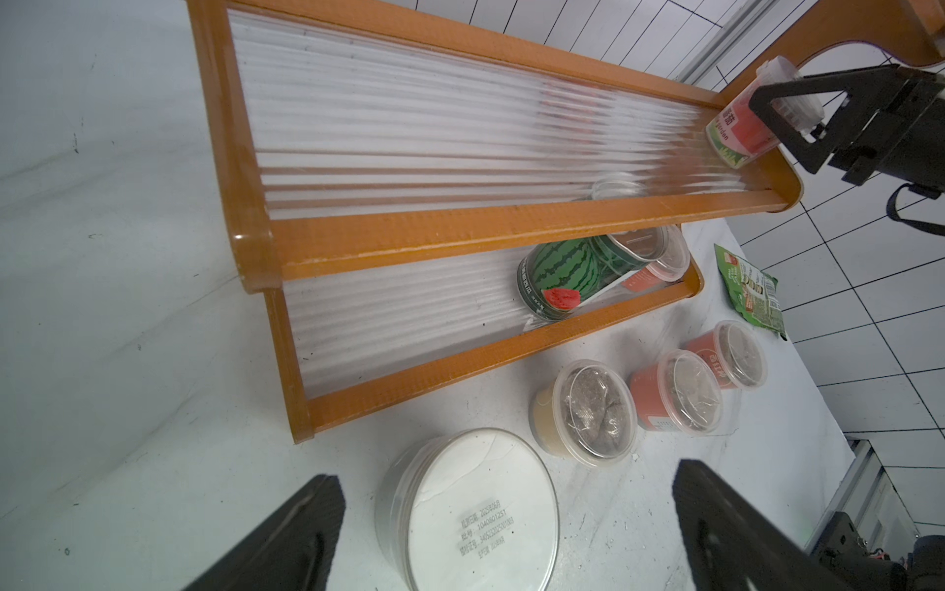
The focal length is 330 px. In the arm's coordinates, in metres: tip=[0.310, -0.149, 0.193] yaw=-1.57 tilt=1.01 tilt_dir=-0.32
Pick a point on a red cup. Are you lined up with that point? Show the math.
Red cup: pixel (741, 129)
Spot straight below the gripper: (410, 480)
Gap right in the image: about 0.231 m
Gap up in the image: about 0.249 m
Image right, in the arm's axes = (cos(yaw), sin(yaw)) = (cos(-1.57), sin(-1.57)) = (0.001, -1.000)
Image up, in the arm's axes = (-sin(yaw), cos(yaw)) = (1.000, 0.001)
Move = gap right * image right + gap up * image up = 0.231 * (0.001, -1.000) + 0.249 * (1.000, 0.001) = (0.249, -0.231) m
New position = tip + move = (0.310, -0.149) + (0.249, -0.231) = (0.559, -0.380) m
Length of the move = sqrt(0.249^2 + (-0.231)^2) = 0.340 m
Lined up (within 0.02 m)? 0.340 >= 0.02, so no
